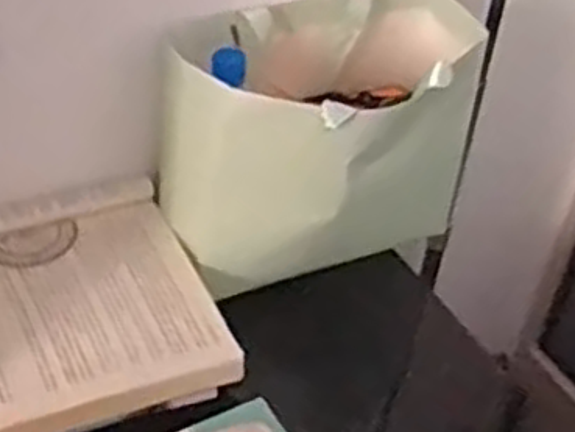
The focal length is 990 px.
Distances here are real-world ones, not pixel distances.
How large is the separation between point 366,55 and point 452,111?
105 mm

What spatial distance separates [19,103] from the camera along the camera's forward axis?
2.451ft

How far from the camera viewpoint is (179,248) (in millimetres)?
795

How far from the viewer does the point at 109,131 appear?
0.795 metres

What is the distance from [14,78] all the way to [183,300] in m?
0.210

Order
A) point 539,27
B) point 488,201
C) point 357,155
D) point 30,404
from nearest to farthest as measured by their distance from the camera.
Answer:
point 30,404
point 357,155
point 539,27
point 488,201

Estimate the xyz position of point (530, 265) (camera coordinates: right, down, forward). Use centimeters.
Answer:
(29.1, 6.1, 122.3)

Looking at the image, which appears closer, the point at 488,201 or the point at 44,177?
the point at 44,177

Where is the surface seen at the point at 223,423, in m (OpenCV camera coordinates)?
(-0.046, 0.150, 0.713)

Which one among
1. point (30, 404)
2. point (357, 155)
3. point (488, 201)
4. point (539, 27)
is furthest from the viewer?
point (488, 201)

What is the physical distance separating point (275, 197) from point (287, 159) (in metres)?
0.035

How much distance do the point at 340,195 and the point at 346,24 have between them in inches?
6.11

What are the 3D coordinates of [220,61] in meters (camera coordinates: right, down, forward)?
(-0.052, -0.118, 0.764)

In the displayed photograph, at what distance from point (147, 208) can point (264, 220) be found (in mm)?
112

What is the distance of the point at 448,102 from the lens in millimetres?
783

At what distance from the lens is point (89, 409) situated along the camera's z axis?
0.681m

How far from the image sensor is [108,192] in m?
0.812

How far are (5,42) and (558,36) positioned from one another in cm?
58.8

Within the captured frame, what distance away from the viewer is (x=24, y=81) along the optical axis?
73.9 cm

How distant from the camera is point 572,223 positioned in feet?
3.870

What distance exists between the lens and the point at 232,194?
75.2 centimetres

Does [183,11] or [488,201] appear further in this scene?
[488,201]

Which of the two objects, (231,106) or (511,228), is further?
(511,228)
